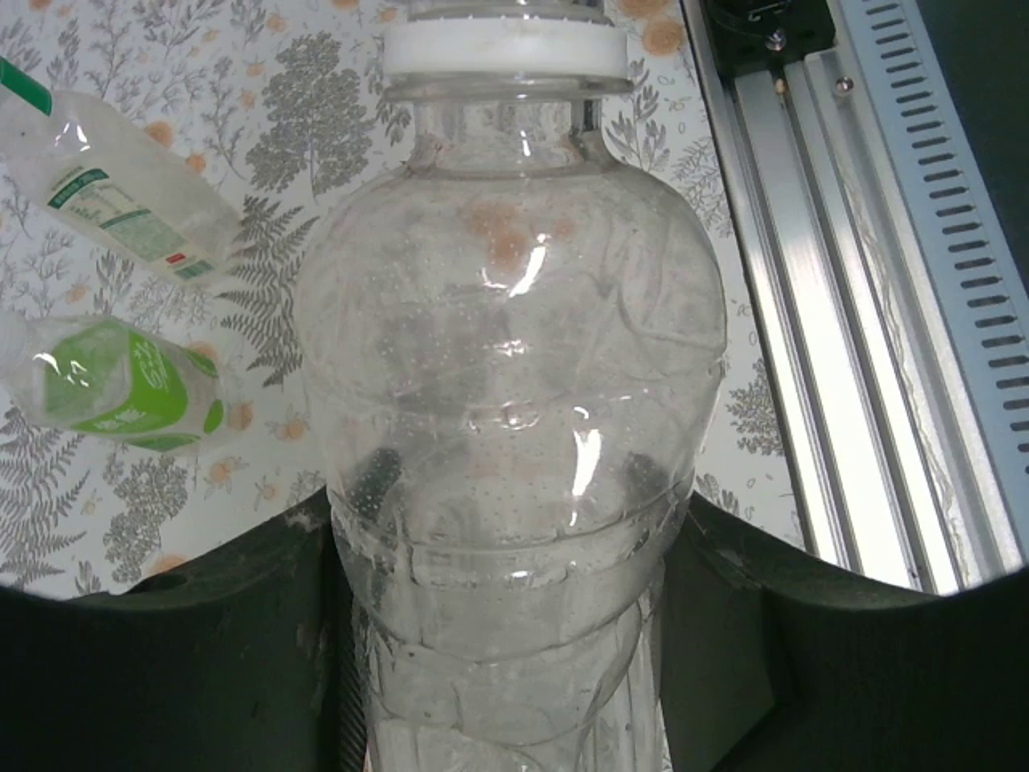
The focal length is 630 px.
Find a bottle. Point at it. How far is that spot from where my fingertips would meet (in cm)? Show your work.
Where the fingertips would meet: pixel (513, 466), depth: about 14.9 cm
Bottle: pixel (81, 160), depth: about 34.3 cm
Forward = object depth - fingertip depth = 34.3 - 14.9 = 19.4 cm
Right of the fingertips: about -23.6 cm
Down from the fingertips: about -14.4 cm
Straight-line distance = sqrt(forward^2 + right^2 + down^2) = sqrt(19.4^2 + (-23.6)^2 + (-14.4)^2) = 33.8 cm
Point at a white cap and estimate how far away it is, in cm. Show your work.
Location: (508, 44)
Edges: (385, 44), (626, 48)
Apparent span = sqrt((626 - 385)^2 + (48 - 44)^2) = 241 px
True span: about 2.8 cm
Depth = focal length * true span / apparent span = 630 * 2.8 / 241 = 7.3 cm
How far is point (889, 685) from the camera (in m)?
0.05
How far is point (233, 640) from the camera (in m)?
0.06
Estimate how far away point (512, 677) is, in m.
0.08
